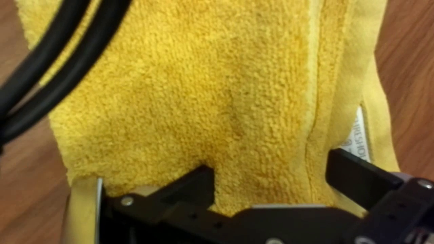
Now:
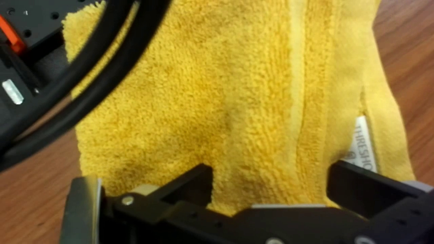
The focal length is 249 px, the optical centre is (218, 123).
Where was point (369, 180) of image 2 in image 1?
on the gripper
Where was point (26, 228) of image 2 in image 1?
out of view
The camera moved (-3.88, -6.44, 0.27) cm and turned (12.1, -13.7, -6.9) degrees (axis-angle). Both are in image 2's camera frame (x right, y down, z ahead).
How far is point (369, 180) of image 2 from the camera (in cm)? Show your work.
Match in image 1: it moves with the camera, so can't triangulate
Depth by eye ≈ 11.0 cm
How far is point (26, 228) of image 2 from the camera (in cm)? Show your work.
Match in image 1: out of view, so can't triangulate
Depth by eye ≈ 13.3 cm
